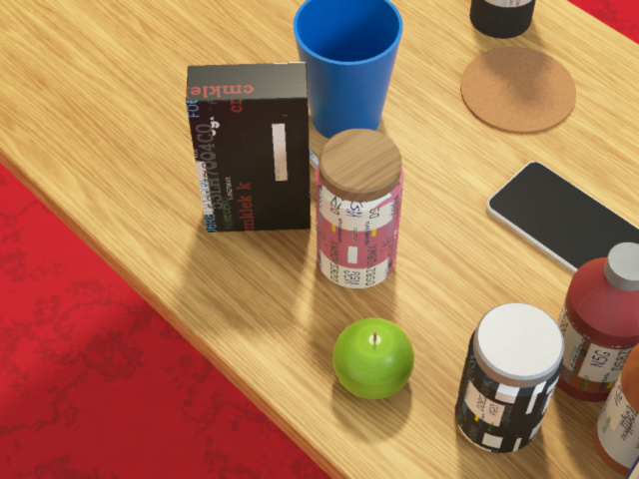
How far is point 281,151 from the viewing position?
798 millimetres

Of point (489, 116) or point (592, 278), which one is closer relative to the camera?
point (592, 278)

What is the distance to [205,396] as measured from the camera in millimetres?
1532

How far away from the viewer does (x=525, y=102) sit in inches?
37.68

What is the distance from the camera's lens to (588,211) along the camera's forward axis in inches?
34.71

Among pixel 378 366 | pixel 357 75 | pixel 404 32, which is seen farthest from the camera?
pixel 404 32

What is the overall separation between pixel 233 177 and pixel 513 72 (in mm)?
310

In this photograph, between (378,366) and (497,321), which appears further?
(378,366)

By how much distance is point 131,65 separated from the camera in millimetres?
992

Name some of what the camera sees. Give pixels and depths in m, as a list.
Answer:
- box (251, 145): 0.791 m
- phone (558, 217): 0.878 m

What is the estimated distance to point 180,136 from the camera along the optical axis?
942mm

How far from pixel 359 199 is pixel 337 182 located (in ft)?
0.065

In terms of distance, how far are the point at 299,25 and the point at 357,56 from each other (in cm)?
8.2

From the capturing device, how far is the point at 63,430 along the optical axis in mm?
1503

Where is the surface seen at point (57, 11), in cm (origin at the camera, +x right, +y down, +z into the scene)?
(-25.6, -22.3, 103.5)

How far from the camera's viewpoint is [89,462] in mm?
1475

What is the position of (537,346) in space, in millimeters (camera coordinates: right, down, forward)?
(141, 69, 686)

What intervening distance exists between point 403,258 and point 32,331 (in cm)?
89.4
